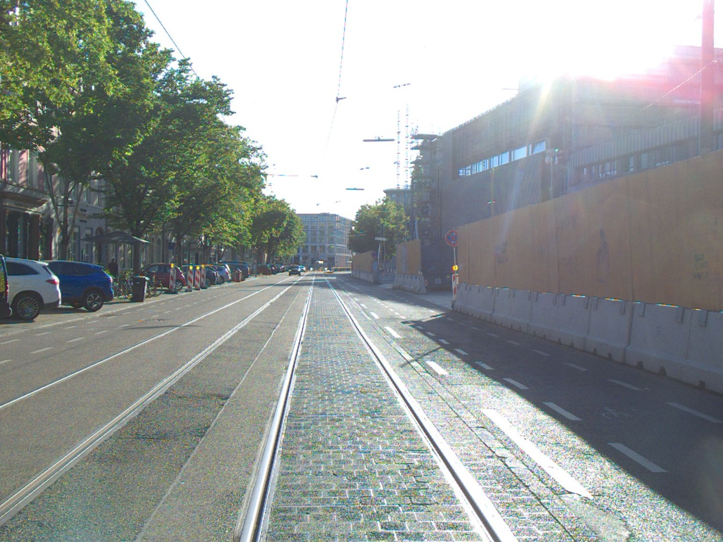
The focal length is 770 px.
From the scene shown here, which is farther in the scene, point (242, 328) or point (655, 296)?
point (242, 328)

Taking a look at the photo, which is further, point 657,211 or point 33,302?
point 33,302

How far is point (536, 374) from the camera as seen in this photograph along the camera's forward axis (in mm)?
11273

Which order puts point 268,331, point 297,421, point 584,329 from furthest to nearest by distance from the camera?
point 268,331
point 584,329
point 297,421

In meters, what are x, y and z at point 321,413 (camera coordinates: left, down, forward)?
(0.41, 1.41, 7.97)

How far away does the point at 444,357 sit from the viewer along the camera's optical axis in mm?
13085

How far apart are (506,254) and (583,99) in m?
55.2

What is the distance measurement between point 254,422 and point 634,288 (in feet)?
25.9

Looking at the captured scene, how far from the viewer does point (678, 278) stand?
11.4m

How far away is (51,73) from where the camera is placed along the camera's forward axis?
1726 centimetres

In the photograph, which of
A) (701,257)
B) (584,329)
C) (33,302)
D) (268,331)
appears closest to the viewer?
(701,257)

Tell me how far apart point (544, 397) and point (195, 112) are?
3015 cm

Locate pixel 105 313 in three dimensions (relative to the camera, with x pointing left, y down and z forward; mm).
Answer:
(8646, 1365, 25716)

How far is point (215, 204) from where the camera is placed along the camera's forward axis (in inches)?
2037

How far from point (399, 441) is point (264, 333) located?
35.1 feet

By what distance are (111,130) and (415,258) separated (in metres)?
22.5

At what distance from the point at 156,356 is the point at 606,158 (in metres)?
60.8

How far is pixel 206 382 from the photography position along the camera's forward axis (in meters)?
9.89

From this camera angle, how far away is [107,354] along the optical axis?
12.8m

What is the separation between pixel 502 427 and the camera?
24.5 feet

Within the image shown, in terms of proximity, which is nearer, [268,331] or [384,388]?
[384,388]

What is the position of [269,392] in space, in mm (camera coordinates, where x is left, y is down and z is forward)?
(1103, 1400, 9223)

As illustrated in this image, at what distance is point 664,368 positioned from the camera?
11.6 metres
